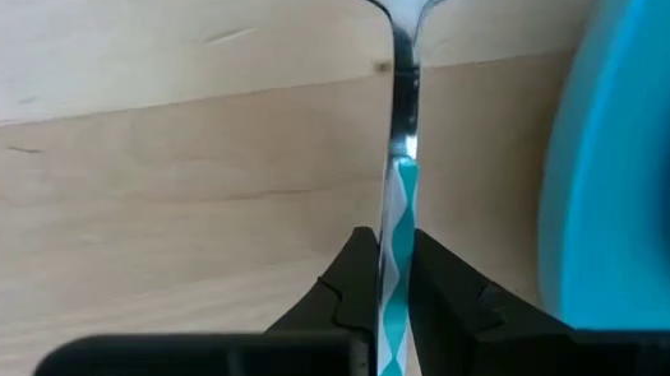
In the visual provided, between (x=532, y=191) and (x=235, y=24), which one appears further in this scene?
(x=532, y=191)

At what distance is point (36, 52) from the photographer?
93 mm

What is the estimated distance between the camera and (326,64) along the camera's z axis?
0.351 feet

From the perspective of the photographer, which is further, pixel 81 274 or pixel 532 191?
pixel 532 191

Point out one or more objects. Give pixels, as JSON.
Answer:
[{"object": "teal-and-white patterned handle", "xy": [400, 202]}]

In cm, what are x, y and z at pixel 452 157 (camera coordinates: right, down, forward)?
(3.5, -0.9, 12.2)

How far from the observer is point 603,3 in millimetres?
94

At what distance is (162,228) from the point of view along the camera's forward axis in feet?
0.36

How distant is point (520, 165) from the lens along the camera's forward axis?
0.13 metres

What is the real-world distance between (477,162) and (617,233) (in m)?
0.05

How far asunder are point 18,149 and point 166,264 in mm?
43

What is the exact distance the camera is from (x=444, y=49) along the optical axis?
0.11 m

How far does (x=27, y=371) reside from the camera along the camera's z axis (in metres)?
0.11

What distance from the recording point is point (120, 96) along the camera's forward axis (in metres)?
0.10

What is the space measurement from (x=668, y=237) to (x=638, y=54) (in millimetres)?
62

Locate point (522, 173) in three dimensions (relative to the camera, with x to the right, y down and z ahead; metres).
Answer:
(0.060, -0.004, 0.128)

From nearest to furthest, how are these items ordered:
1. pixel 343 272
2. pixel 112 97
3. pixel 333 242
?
pixel 343 272, pixel 112 97, pixel 333 242
